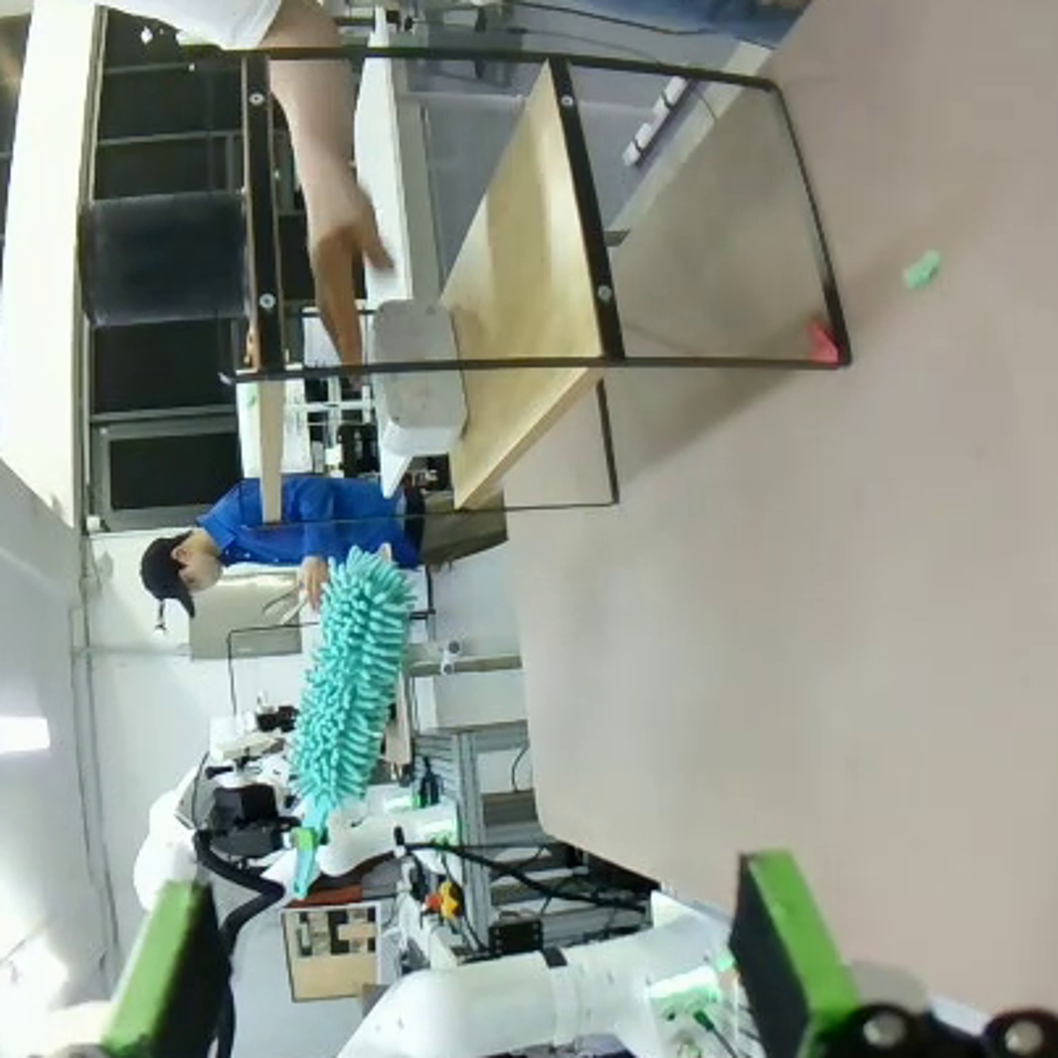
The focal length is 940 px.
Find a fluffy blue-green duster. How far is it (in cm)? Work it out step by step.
Position in the image: (363, 610)
Edges: (301, 716), (380, 733)
Span in the image = sqrt((380 - 301)**2 + (733 - 716)**2) = 81 px
True span ~ 8.5 cm
Depth = focal length * true span / span in the image = 940 * 8.5 / 81 = 98.6 cm
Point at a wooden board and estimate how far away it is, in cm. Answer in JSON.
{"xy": [521, 287], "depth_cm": 60.2}
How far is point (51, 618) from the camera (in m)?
5.253
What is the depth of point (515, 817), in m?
2.556
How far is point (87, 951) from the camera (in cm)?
492.8
